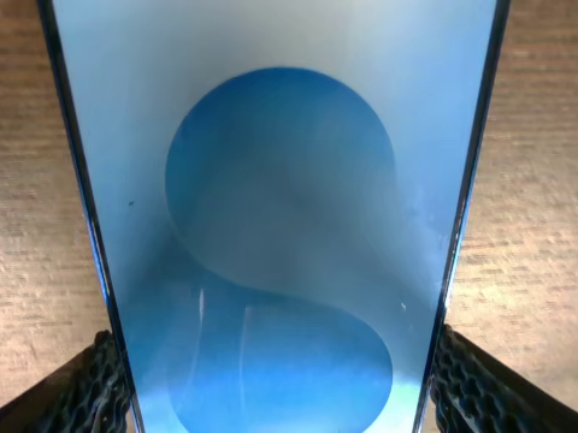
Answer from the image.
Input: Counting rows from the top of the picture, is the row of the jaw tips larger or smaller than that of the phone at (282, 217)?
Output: larger
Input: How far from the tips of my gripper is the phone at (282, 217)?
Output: 0.038 m
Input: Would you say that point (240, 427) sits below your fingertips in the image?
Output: yes
